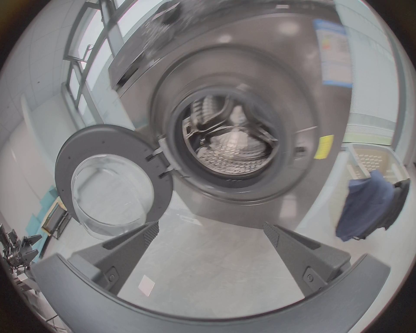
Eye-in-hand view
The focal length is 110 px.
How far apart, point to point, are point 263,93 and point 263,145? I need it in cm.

41 centimetres.

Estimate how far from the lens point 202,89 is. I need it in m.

0.19 metres.

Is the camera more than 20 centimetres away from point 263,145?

Yes.

